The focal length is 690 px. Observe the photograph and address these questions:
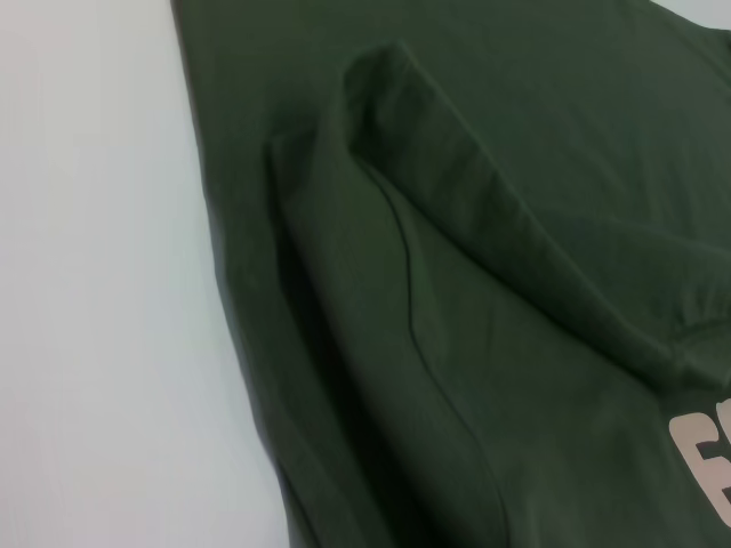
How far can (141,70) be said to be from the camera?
0.246 metres

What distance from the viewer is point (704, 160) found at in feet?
1.506

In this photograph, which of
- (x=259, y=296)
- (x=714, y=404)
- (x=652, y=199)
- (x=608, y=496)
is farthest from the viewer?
(x=652, y=199)

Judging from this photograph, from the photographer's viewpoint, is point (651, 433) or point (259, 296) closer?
point (259, 296)

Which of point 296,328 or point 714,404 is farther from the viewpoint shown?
point 714,404

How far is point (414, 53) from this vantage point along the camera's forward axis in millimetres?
348

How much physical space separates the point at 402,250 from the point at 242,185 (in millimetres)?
66

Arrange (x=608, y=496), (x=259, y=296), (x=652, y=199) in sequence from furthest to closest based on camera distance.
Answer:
(x=652, y=199), (x=608, y=496), (x=259, y=296)

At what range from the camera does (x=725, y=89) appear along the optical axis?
0.553 metres

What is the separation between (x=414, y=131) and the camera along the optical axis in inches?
11.95

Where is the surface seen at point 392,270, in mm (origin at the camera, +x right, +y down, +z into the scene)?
(13, -3, 255)

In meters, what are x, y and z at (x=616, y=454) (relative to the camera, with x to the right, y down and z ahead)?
(0.098, 0.067, 0.267)

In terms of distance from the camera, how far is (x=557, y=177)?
35.6 centimetres

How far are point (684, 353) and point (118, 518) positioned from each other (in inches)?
10.20

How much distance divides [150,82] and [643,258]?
0.251 meters

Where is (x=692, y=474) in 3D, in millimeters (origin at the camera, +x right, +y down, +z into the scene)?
(136, 80, 286)

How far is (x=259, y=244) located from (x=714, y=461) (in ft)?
0.707

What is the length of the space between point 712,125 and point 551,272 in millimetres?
277

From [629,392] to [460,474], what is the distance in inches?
4.34

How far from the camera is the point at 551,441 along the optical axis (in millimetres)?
255

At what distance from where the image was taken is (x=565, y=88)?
0.411 m

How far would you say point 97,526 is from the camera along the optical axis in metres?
0.166
